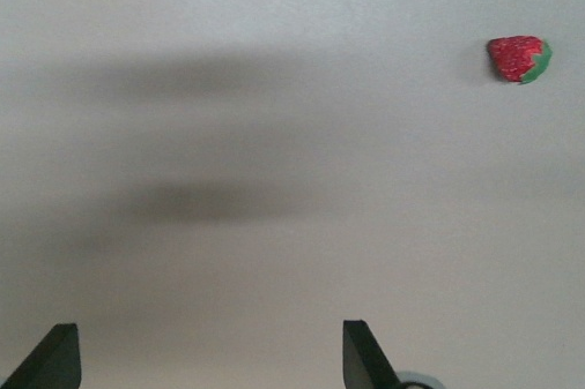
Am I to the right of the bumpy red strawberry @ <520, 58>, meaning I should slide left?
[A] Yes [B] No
[B]
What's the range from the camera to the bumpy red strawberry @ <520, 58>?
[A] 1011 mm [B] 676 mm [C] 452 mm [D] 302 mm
[D]
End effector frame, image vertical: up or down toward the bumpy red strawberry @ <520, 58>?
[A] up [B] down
[A]
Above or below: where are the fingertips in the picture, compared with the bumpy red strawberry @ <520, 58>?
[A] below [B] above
[A]
